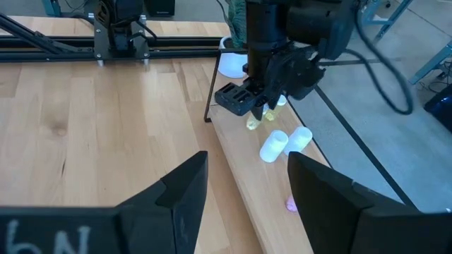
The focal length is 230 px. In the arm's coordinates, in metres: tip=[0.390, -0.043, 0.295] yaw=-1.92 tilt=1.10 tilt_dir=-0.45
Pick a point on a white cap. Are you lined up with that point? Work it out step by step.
White cap: at (284, 101)
Where the gripper would land if lowered straight down: below the picture
Error right in the picture ~ 0.146 m
Error up in the picture ~ 0.281 m
Picture right, in the arm's axes = (cos(yaw), sin(yaw)) = (cos(-1.92), sin(-1.92)) = (-0.342, -0.940)
Picture up, in the arm's axes = (-sin(yaw), cos(yaw)) = (0.940, -0.342)
Move = error right * picture right + error up * picture up = 0.146 * (-0.342, -0.940) + 0.281 * (0.940, -0.342) = (0.214, -0.233) m
Target = tip + move = (0.390, -0.043) + (0.214, -0.233) = (0.604, -0.276) m
Length of the move = sqrt(0.214**2 + (-0.233)**2) = 0.316 m
Lined up (within 0.02 m)? 0.316 >= 0.02, so no
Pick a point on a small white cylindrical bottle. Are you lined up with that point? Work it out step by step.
Small white cylindrical bottle: at (277, 141)
Where the gripper would land if lowered straight down: below the picture
Error right in the picture ~ 0.116 m
Error up in the picture ~ 0.179 m
Picture right, in the arm's axes = (cos(yaw), sin(yaw)) = (cos(-1.92), sin(-1.92)) = (-0.342, -0.940)
Picture up, in the arm's axes = (-sin(yaw), cos(yaw)) = (0.940, -0.342)
Move = error right * picture right + error up * picture up = 0.116 * (-0.342, -0.940) + 0.179 * (0.940, -0.342) = (0.129, -0.170) m
Target = tip + move = (0.390, -0.043) + (0.129, -0.170) = (0.519, -0.213) m
Length of the move = sqrt(0.129**2 + (-0.170)**2) = 0.213 m
Lined up (within 0.02 m)? 0.213 >= 0.02, so no
